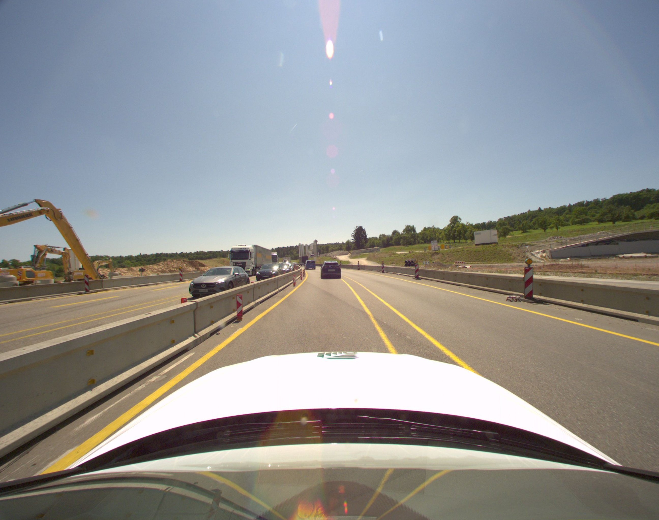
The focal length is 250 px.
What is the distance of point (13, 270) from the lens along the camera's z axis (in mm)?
28139

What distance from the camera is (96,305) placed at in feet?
34.1

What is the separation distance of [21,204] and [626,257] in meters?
70.9

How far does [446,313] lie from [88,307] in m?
13.3

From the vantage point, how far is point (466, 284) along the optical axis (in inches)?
525

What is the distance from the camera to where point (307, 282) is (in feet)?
60.4

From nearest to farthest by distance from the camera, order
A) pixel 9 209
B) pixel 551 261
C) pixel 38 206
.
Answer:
pixel 9 209 → pixel 38 206 → pixel 551 261

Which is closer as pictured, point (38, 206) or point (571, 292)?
point (571, 292)

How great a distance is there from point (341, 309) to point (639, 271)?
32.6 metres

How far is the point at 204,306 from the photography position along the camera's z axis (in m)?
5.08

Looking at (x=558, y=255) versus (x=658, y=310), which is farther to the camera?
(x=558, y=255)

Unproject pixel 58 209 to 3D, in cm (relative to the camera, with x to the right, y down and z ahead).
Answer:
(-2361, -410, 2108)

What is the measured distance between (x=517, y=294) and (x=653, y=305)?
3943mm

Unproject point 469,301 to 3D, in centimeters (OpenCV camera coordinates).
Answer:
(479, 150, 875)

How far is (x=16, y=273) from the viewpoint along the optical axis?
92.3ft

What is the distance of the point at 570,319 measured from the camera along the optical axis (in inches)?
235

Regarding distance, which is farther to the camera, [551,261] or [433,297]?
[551,261]

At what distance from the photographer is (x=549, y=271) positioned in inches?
1045

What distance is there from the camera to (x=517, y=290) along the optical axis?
30.9 ft

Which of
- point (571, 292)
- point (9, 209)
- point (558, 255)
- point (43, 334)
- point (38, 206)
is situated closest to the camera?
point (43, 334)

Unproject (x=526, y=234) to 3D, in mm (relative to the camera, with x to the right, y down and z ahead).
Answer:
(55533, -6745, 71214)

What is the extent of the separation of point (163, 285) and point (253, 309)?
1761cm

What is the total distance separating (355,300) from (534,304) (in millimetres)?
5874
